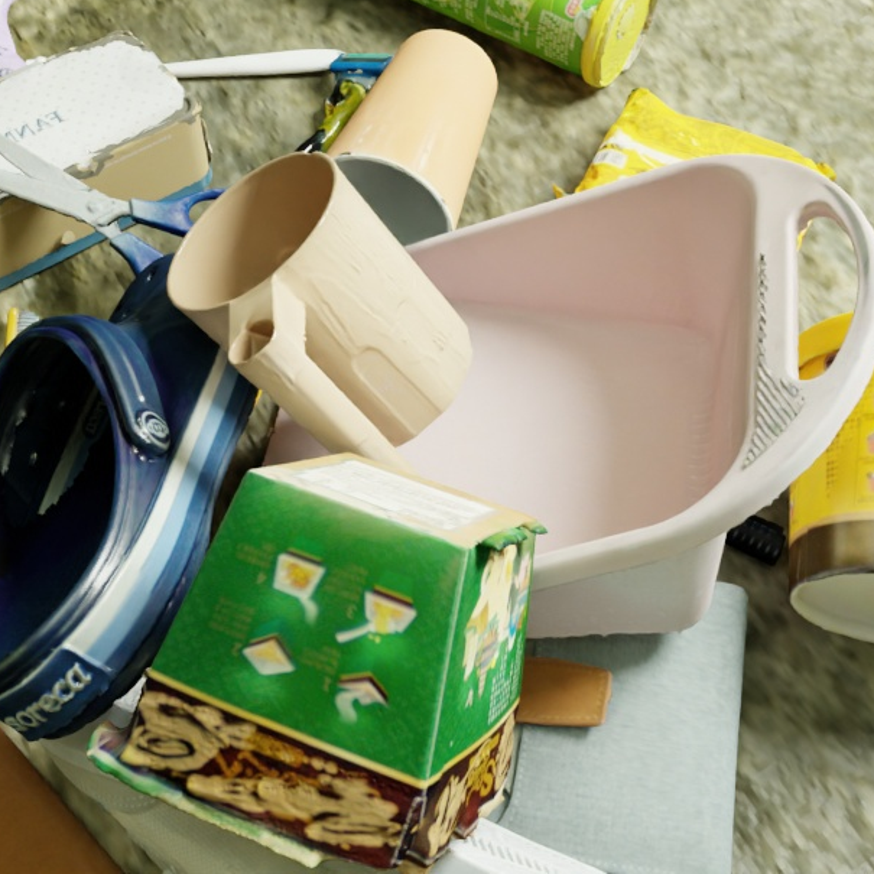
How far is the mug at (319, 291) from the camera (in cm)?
53.4
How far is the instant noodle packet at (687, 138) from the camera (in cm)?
70.1
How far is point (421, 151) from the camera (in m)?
0.657
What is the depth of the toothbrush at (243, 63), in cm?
75.7
